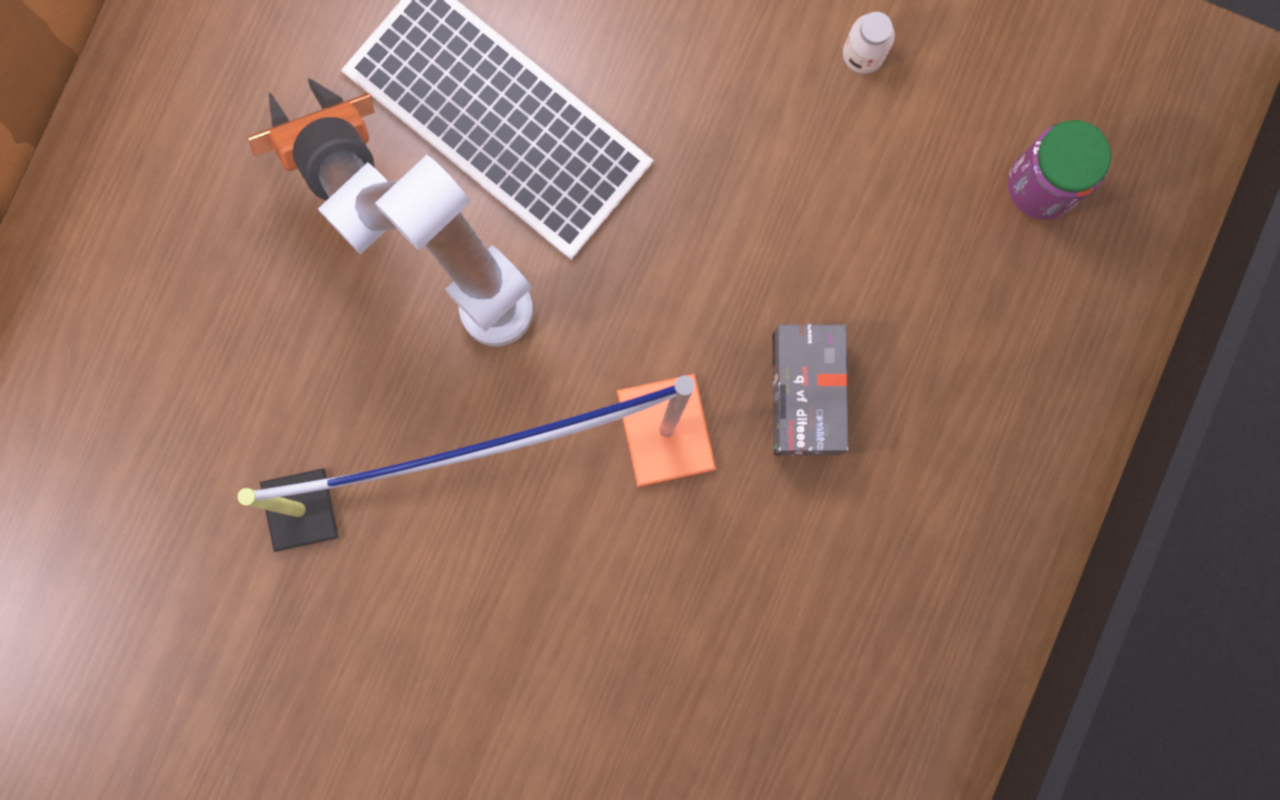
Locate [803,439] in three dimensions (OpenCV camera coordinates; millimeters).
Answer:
(158, 38, 1880)

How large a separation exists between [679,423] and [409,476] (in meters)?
0.27

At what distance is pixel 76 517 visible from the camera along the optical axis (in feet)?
6.33

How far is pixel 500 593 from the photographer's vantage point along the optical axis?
1931 mm

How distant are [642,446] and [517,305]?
0.19m

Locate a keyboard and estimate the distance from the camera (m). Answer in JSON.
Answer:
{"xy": [499, 119], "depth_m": 1.959}

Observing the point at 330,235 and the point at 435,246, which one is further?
the point at 330,235

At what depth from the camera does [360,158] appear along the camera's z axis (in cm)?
176.8

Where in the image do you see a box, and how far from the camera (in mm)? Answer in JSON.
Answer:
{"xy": [810, 390], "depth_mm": 1885}

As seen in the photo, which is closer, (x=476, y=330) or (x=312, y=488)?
(x=312, y=488)

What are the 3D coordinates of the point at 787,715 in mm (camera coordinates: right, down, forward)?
(146, 311, 1925)

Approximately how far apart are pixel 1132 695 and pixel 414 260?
4.378 feet

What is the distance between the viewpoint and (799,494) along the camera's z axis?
6.385 ft

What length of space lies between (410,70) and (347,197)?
0.31 m

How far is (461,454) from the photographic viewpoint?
65.45 inches

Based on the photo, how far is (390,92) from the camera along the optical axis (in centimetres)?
196.0

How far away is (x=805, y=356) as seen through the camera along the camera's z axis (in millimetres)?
1888

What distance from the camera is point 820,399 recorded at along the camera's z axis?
1.88m
